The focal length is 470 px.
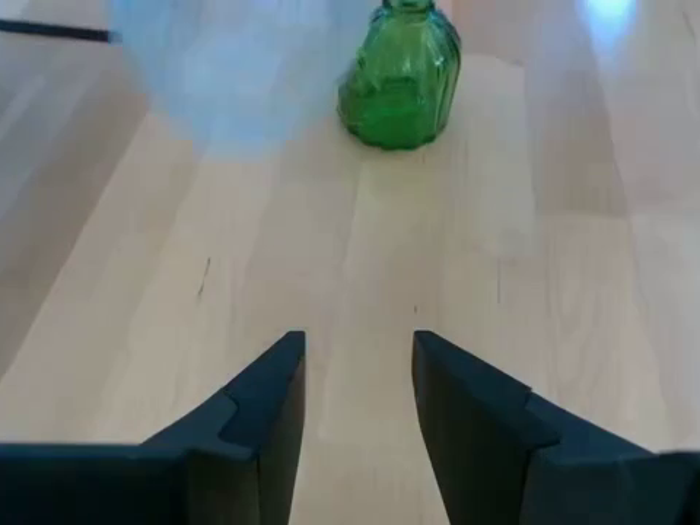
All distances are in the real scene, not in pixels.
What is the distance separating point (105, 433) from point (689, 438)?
0.765ft

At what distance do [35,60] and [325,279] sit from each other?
0.882ft

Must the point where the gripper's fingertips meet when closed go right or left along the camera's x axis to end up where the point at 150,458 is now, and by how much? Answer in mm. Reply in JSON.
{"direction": "left", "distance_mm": 16}

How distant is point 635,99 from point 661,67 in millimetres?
42

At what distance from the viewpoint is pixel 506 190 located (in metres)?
0.26

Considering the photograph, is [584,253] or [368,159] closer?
[584,253]

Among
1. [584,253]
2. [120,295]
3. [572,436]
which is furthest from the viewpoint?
[584,253]

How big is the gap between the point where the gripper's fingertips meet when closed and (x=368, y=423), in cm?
9.3

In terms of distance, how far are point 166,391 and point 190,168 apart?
0.421ft

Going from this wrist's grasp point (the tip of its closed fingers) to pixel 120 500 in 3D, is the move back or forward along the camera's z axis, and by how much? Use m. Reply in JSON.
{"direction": "back", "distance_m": 0.075}

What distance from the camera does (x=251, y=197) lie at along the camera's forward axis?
0.25m

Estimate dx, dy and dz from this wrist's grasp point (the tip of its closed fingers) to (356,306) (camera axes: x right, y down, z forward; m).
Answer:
(0.001, 0.000, 0.110)

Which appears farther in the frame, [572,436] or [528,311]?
[528,311]

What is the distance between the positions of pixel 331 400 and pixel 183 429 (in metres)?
0.14

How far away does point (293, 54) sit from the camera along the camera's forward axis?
32.1cm

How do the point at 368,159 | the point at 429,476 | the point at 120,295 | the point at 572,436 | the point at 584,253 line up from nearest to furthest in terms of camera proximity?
the point at 572,436
the point at 429,476
the point at 120,295
the point at 584,253
the point at 368,159

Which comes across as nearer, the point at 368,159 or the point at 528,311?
the point at 528,311

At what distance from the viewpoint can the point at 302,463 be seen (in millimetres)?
182

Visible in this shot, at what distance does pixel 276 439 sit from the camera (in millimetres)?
67

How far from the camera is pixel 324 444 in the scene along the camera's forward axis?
0.611ft

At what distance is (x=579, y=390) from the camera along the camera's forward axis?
0.20 metres

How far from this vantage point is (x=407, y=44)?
0.24 metres

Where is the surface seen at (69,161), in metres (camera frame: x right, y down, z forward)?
(-0.164, -0.059, 0.262)

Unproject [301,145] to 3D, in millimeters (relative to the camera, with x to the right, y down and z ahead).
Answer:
(-29, -68, 275)

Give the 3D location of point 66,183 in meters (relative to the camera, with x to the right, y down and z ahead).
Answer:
(-0.160, -0.045, 0.253)

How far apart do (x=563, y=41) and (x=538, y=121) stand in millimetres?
88

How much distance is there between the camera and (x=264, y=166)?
265 millimetres
